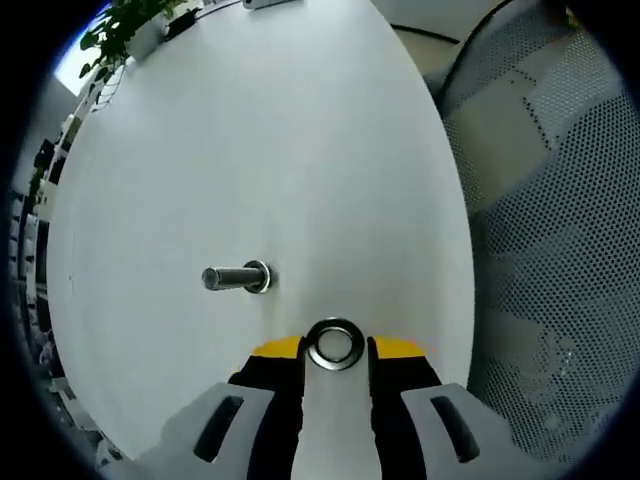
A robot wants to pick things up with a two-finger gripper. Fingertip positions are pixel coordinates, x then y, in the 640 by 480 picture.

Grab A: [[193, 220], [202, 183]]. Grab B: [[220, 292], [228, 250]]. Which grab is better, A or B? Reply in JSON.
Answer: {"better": "B", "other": "misses"}

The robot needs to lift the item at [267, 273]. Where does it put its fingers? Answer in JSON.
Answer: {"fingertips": [[232, 258], [251, 297]]}

